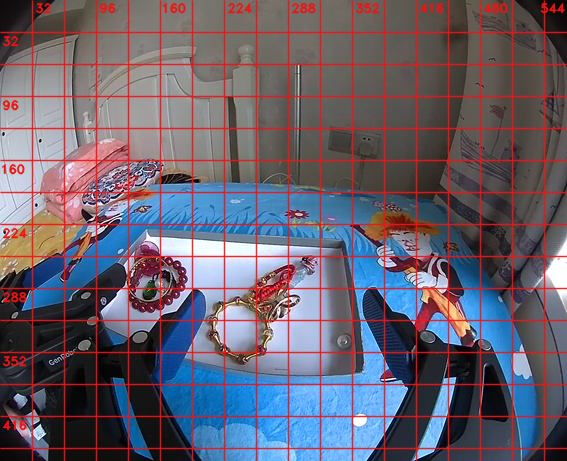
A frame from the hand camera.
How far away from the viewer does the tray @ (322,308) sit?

Approximately 8.9 inches.

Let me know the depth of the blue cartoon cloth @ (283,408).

Approximately 5.5 inches.

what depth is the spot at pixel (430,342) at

Approximately 2.3 inches.

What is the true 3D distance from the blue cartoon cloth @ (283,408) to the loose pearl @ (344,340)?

Approximately 3.5 inches.

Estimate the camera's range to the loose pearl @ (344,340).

Approximately 7.4 inches.

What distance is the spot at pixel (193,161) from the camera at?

Approximately 35.6 inches.

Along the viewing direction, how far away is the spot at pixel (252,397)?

Approximately 5.8 inches.

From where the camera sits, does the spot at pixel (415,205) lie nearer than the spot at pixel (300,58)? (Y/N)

Y.

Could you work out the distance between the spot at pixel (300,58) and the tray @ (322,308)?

Approximately 30.5 inches.

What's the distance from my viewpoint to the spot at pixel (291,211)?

Approximately 15.8 inches.

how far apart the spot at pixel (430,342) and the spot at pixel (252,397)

Approximately 6.2 inches.

